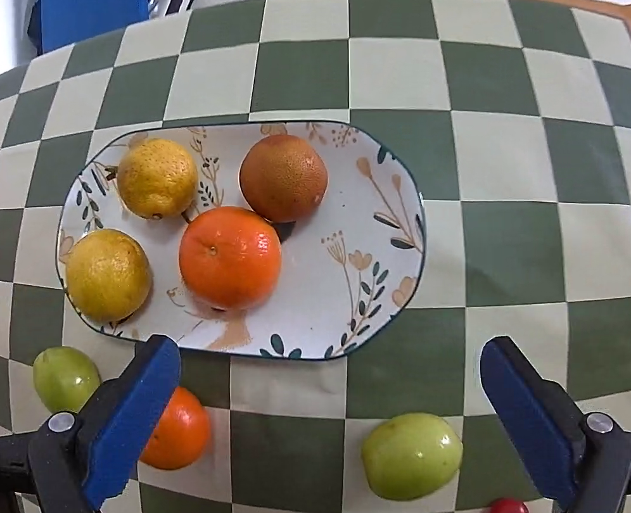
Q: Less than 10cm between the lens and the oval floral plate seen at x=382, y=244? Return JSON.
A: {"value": false}
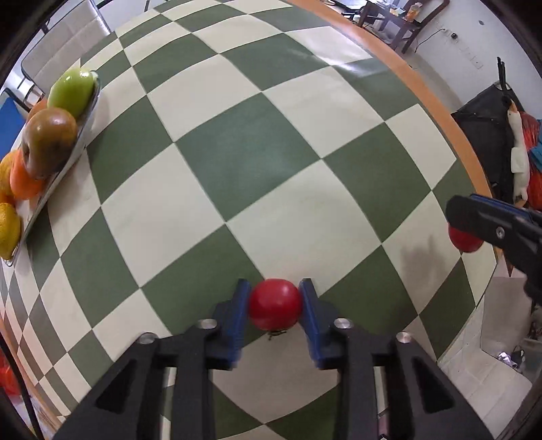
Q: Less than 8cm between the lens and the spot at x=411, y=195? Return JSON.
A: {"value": false}
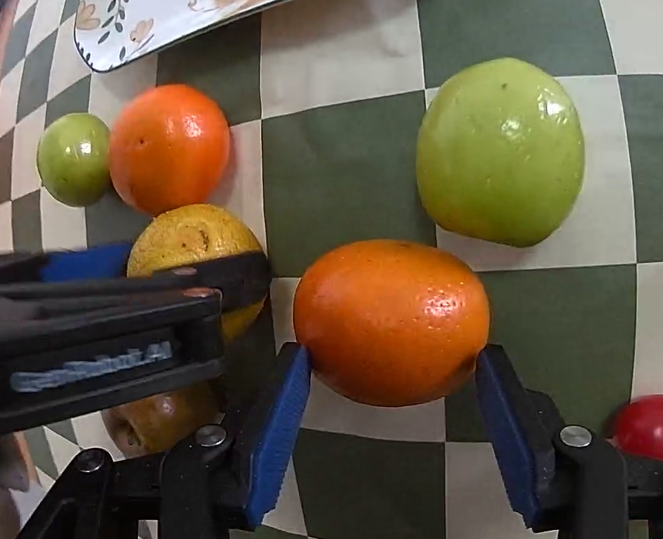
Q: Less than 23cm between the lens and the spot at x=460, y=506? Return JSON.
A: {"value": true}
